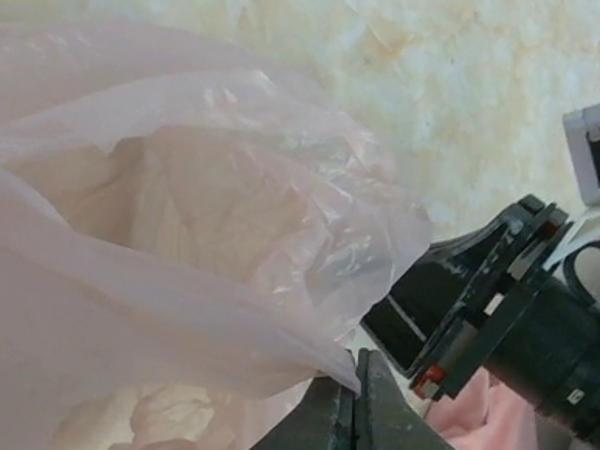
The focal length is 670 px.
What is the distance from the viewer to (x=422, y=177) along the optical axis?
44.7 centimetres

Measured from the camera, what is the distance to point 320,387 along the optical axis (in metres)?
0.118

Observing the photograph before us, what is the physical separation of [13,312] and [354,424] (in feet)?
0.592

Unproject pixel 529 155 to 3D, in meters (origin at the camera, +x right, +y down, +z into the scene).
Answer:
(0.188, -0.056, 0.538)

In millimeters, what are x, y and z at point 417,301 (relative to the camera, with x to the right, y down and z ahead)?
(58, 38, 326)

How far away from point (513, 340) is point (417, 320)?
2.10 inches

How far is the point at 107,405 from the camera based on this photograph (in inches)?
12.00

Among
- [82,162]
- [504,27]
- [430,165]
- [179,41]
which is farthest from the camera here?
[504,27]

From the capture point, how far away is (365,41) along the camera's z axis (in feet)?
1.362

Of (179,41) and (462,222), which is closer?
(179,41)

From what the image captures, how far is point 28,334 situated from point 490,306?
20.1cm

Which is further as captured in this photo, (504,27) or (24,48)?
(504,27)

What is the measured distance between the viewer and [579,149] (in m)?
0.269

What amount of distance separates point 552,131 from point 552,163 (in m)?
0.028

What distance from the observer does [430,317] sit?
0.319 metres

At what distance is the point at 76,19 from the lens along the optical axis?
29.5cm

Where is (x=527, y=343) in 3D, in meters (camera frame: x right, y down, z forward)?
(0.100, 0.052, 0.285)

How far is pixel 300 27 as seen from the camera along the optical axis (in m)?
0.382

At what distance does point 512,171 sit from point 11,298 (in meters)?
0.393

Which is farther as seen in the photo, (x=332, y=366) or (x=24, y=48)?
(x=24, y=48)

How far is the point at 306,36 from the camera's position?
15.10 inches

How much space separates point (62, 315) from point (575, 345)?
208 millimetres

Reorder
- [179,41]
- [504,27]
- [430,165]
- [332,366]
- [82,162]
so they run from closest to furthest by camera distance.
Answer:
[332,366] → [82,162] → [179,41] → [430,165] → [504,27]
